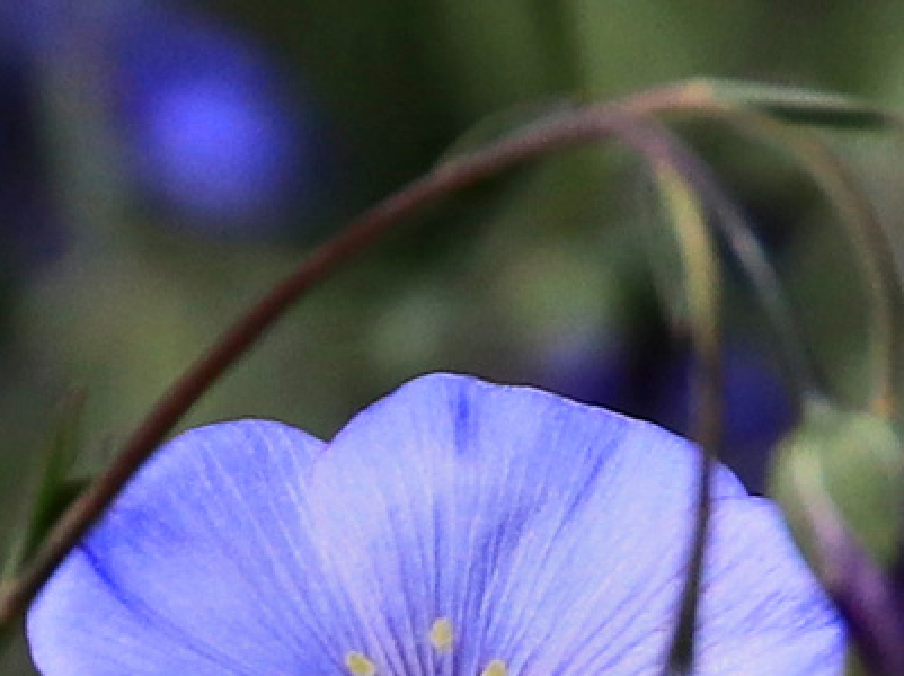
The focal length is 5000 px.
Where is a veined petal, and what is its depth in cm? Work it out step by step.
Position in the image: (510, 528)
Edges: (312, 487), (677, 566)
Apparent size = √((677 - 312)² + (566 - 487)²) = 373 px
Real size ≈ 1.5 cm
Depth = focal length · real size / apparent size = 5000 · 1.5 / 373 = 20.1 cm
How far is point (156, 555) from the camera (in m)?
0.20
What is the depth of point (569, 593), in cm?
20.1
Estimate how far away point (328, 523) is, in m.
0.20
